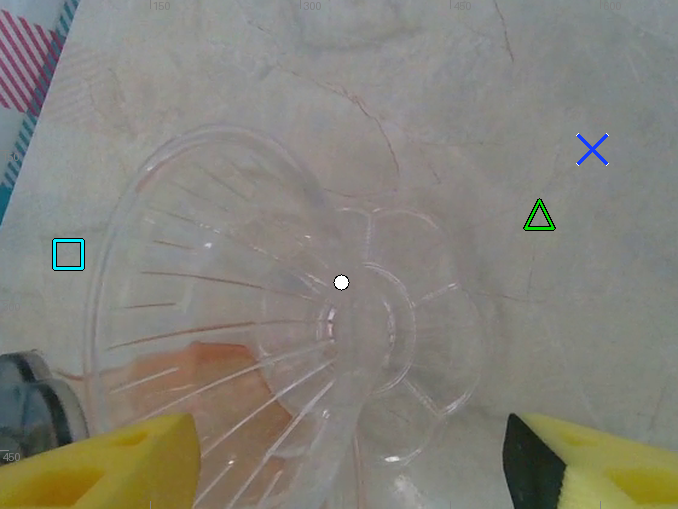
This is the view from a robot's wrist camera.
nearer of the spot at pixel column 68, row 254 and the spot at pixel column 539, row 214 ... the spot at pixel column 539, row 214
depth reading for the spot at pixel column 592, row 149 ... 139 millimetres
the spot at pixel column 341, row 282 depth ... 182 millimetres
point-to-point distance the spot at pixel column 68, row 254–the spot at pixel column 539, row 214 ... 336 millimetres
